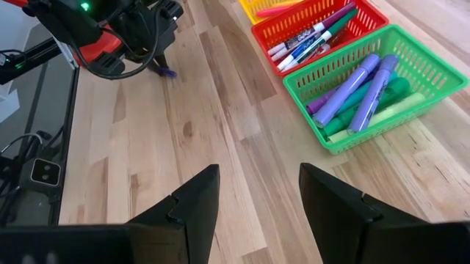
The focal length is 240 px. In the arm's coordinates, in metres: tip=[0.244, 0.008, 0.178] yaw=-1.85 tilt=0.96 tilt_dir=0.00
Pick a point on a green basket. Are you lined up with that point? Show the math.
Green basket: pixel (436, 80)
Spot straight below the gripper: (310, 232)
Error right in the image ≈ 0.158 m
Error up in the image ≈ 0.140 m
Image right, in the arm's axes = (cos(yaw), sin(yaw)) = (cos(-1.85), sin(-1.85)) = (-0.276, -0.961)
Image up, in the arm's axes = (-sin(yaw), cos(yaw)) = (0.961, -0.276)
Move = error right × image right + error up × image up = 0.158 × (-0.276, -0.961) + 0.140 × (0.961, -0.276) = (0.091, -0.190) m
Target = tip + move = (0.244, 0.008) + (0.091, -0.190) = (0.335, -0.182) m
Distance to move = √(0.091² + (-0.190)²) = 0.211 m
Lined up (within 0.02 m)? 0.211 ≥ 0.02, so no
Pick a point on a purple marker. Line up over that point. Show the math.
Purple marker: pixel (360, 123)
Spot straight below the gripper: (310, 232)
Error right in the image ≈ 0.073 m
Error up in the image ≈ 0.104 m
Image right, in the arm's axes = (cos(yaw), sin(yaw)) = (cos(-1.85), sin(-1.85)) = (-0.276, -0.961)
Image up, in the arm's axes = (-sin(yaw), cos(yaw)) = (0.961, -0.276)
Move = error right × image right + error up × image up = 0.073 × (-0.276, -0.961) + 0.104 × (0.961, -0.276) = (0.080, -0.099) m
Target = tip + move = (0.244, 0.008) + (0.080, -0.099) = (0.324, -0.091) m
Distance to move = √(0.080² + (-0.099)²) = 0.127 m
Lined up to begin with (within 0.02 m)? 0.127 ≥ 0.02, so no
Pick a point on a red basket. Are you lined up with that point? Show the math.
Red basket: pixel (280, 28)
Spot straight below the gripper: (310, 232)
Error right in the image ≈ 0.001 m
Error up in the image ≈ 0.293 m
Image right, in the arm's axes = (cos(yaw), sin(yaw)) = (cos(-1.85), sin(-1.85)) = (-0.276, -0.961)
Image up, in the arm's axes = (-sin(yaw), cos(yaw)) = (0.961, -0.276)
Move = error right × image right + error up × image up = 0.001 × (-0.276, -0.961) + 0.293 × (0.961, -0.276) = (0.281, -0.082) m
Target = tip + move = (0.244, 0.008) + (0.281, -0.082) = (0.525, -0.074) m
Distance to move = √(0.281² + (-0.082)²) = 0.293 m
Lined up (within 0.02 m)? 0.293 ≥ 0.02, so no
